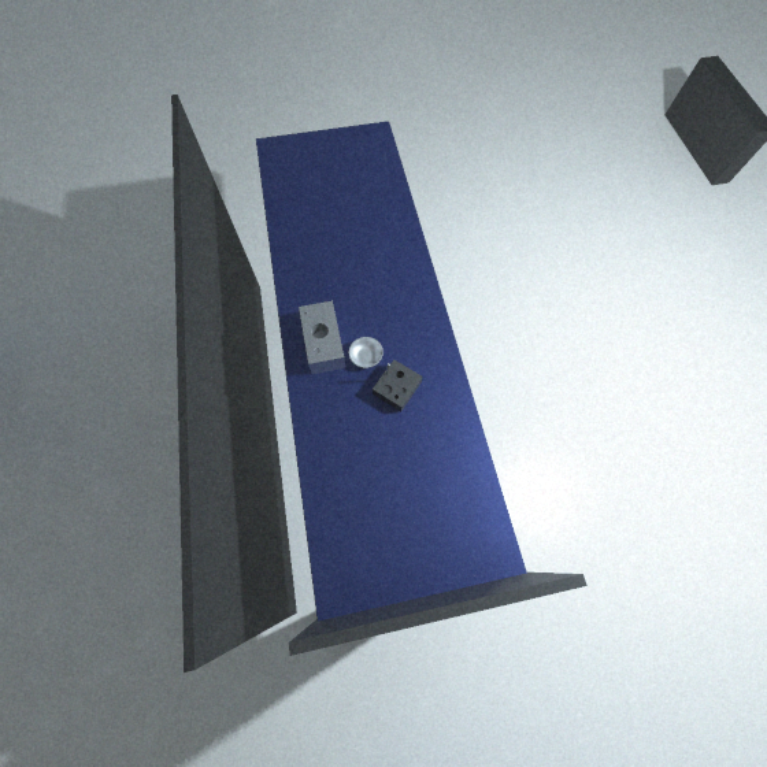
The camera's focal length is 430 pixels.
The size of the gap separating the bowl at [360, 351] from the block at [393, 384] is 33mm.
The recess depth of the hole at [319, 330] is 40mm.
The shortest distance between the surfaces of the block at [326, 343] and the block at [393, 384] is 109mm.
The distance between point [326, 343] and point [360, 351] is 113mm.
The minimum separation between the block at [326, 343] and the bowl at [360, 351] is 15mm.
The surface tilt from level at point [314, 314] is 0 degrees.
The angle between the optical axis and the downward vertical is 23 degrees.
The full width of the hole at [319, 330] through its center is 49mm.
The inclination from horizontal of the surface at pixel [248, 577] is 90 degrees.
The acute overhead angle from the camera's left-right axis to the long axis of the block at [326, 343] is 78 degrees.
